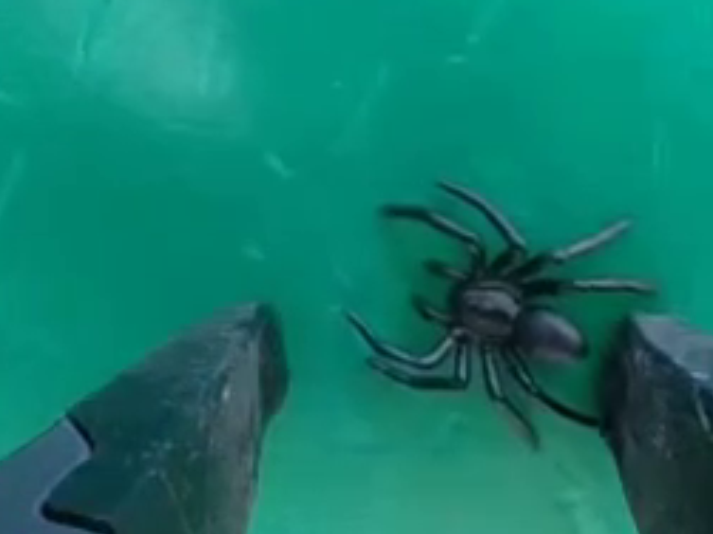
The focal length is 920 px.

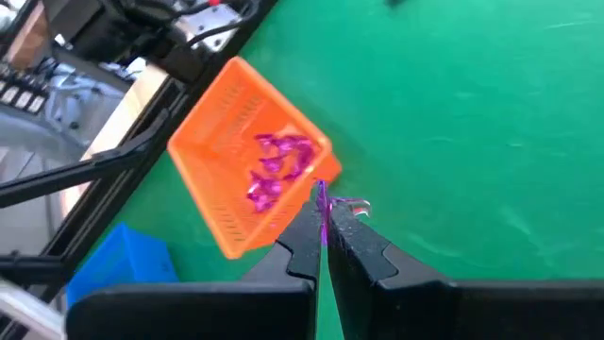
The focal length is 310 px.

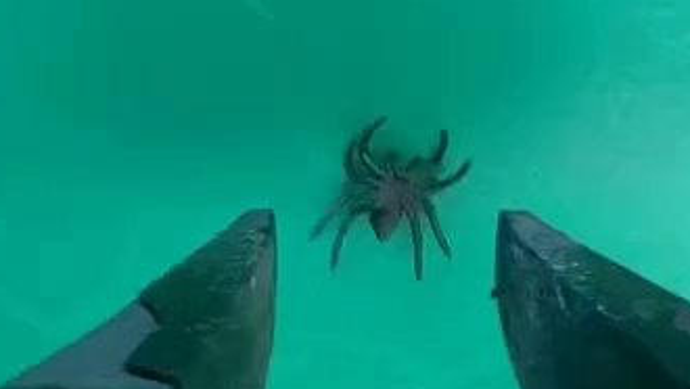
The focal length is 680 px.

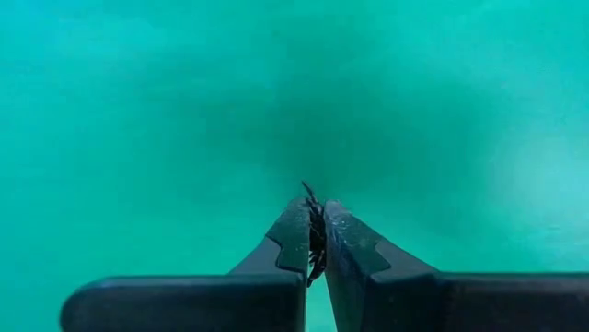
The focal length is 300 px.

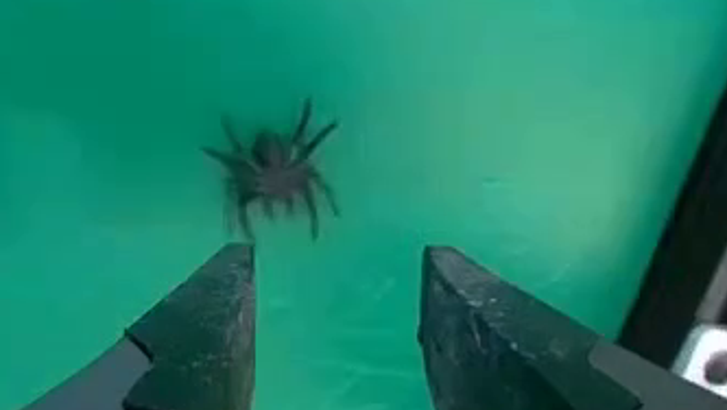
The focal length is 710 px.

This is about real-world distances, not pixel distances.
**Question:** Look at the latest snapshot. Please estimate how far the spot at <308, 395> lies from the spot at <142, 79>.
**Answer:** ~3.6 inches

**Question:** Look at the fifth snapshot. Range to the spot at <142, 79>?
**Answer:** ~5.7 inches

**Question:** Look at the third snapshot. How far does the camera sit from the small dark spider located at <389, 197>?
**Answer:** ~5.5 inches

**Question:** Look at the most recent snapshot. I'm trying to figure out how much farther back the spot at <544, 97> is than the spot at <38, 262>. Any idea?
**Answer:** ~1.0 inches

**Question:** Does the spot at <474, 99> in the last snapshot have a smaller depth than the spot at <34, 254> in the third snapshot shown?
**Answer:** no

